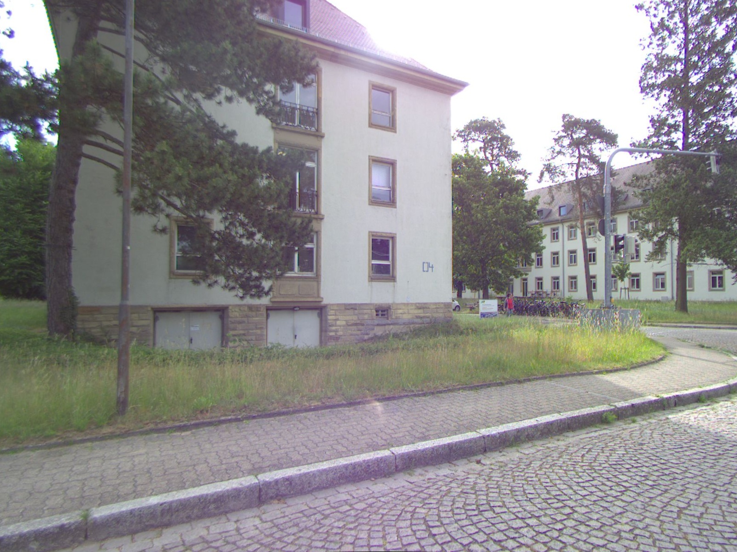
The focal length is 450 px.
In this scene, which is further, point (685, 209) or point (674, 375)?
point (685, 209)

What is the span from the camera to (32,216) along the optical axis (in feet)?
147

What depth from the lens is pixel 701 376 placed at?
24.9 feet

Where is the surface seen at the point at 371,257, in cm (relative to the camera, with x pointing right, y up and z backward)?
(12, 84, -2147)

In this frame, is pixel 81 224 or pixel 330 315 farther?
pixel 330 315

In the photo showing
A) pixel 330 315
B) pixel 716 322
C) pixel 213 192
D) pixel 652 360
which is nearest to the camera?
pixel 213 192

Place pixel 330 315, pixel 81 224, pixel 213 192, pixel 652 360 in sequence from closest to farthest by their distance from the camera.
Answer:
pixel 213 192 < pixel 652 360 < pixel 81 224 < pixel 330 315

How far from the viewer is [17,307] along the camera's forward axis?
24.8m

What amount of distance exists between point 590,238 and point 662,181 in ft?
118

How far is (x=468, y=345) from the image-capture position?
33.9ft

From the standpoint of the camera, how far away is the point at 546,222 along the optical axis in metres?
66.5

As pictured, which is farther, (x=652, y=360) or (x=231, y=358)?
(x=652, y=360)

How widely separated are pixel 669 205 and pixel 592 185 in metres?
27.2

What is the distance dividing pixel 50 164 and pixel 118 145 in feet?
30.0

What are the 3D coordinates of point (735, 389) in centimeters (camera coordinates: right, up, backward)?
(618, -185, -739)

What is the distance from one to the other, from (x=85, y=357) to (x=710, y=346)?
50.8 feet

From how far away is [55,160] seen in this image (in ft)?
39.9

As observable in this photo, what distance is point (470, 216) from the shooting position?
122ft

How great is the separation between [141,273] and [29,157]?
35.9 m

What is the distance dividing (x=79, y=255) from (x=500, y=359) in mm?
14679

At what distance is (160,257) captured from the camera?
17.0 meters

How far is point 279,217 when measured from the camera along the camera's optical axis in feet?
43.9

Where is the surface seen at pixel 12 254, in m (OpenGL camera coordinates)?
(-31.07, 1.83, -40.95)
